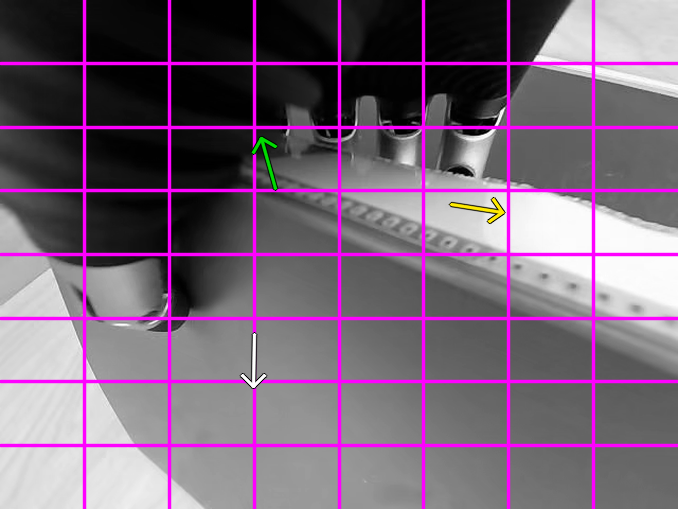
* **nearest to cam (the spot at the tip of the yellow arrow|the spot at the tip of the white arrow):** The spot at the tip of the yellow arrow
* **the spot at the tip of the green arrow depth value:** 6.7 cm
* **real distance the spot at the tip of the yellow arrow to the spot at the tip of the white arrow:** 8.8 cm
